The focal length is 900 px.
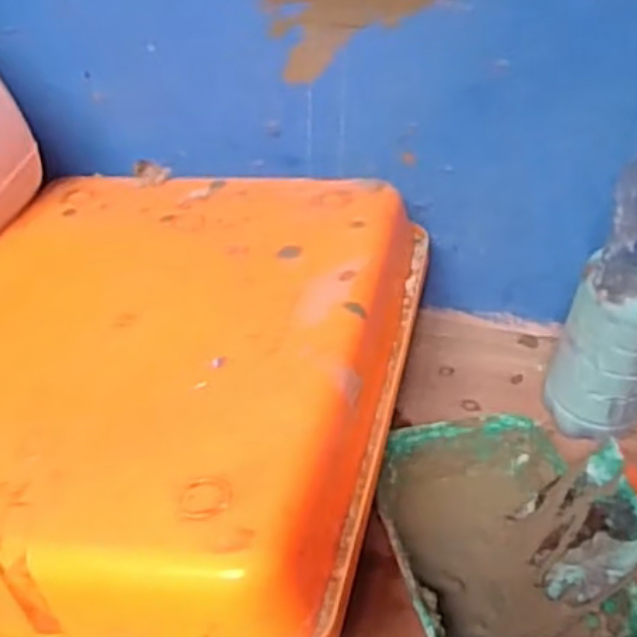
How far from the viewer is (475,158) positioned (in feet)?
1.882

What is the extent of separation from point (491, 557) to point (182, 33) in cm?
36.3

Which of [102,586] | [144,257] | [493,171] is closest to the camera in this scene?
[102,586]

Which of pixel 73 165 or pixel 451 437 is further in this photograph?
pixel 73 165

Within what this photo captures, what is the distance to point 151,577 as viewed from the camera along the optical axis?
338 mm

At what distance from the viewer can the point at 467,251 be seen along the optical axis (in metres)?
0.613

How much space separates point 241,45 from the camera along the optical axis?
566mm

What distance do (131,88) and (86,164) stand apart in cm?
6.8

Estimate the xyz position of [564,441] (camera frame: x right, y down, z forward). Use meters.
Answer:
(0.163, 0.082, 0.580)

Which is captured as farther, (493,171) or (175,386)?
(493,171)

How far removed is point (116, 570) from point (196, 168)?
346 millimetres

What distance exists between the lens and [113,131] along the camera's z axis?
624 millimetres

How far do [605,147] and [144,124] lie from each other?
29.7 centimetres

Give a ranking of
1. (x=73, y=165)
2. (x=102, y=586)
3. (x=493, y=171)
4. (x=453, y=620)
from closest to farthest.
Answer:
(x=102, y=586)
(x=453, y=620)
(x=493, y=171)
(x=73, y=165)

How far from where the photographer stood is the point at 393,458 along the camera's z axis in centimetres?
53.4

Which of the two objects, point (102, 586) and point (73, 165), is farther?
point (73, 165)

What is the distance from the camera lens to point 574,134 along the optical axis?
54.7 centimetres

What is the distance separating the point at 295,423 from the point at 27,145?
26.9 cm

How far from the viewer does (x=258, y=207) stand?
0.556 metres

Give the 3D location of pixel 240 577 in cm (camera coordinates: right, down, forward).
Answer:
(-2.9, 9.7, 33.1)

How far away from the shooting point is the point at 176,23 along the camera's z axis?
22.41 inches

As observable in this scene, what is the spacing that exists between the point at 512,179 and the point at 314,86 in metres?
0.136

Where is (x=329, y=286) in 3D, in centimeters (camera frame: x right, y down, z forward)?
(0.6, -1.6, 47.4)
